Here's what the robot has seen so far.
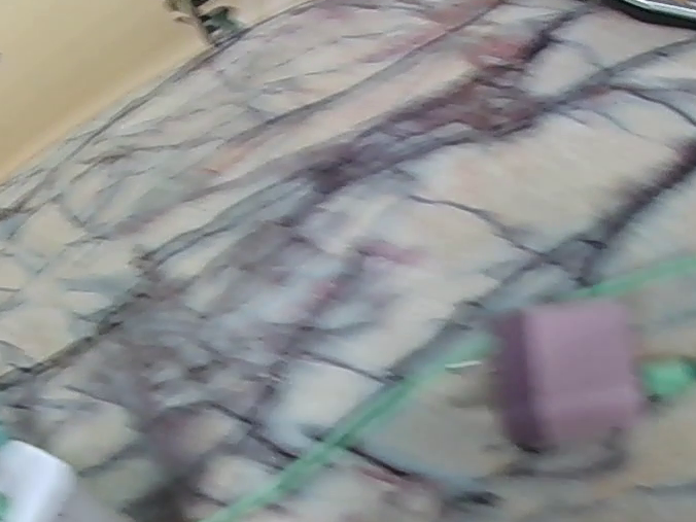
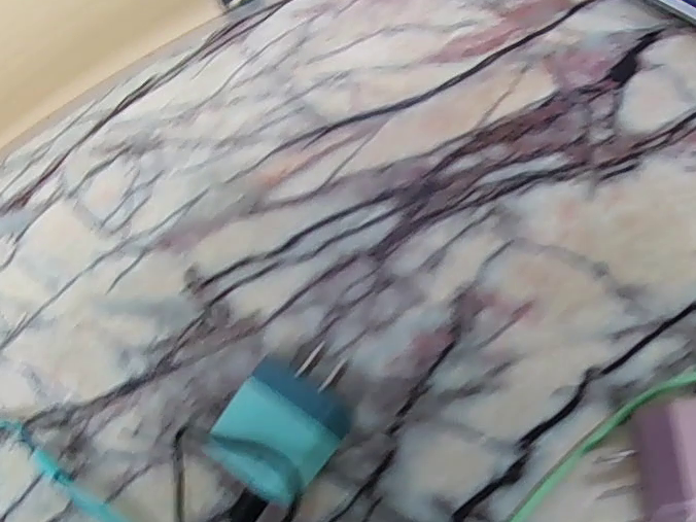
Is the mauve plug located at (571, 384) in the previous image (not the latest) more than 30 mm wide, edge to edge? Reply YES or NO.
YES
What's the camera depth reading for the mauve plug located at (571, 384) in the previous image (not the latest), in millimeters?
About 207 mm from the camera.
